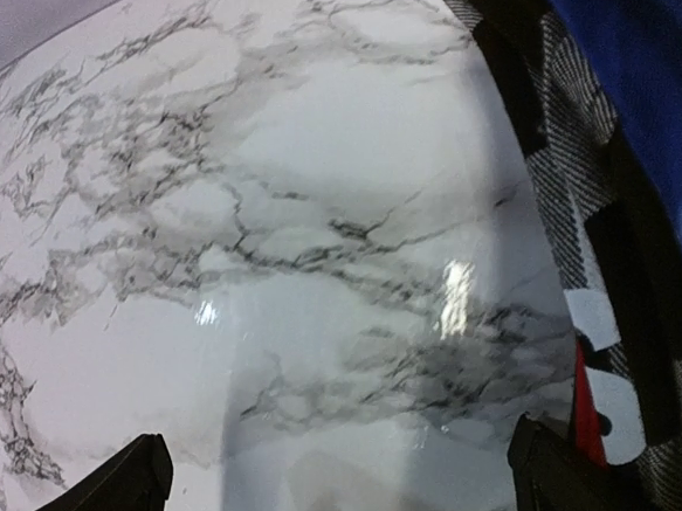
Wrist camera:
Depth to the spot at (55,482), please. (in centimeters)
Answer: Looks like 14.2 cm.
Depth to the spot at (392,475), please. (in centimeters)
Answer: Looks like 10.7 cm.
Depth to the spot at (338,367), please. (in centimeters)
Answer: Looks like 12.0 cm.
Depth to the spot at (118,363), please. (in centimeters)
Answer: Looks like 14.6 cm.
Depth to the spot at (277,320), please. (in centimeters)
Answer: Looks like 13.0 cm.
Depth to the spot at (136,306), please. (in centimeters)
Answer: Looks like 15.0 cm.
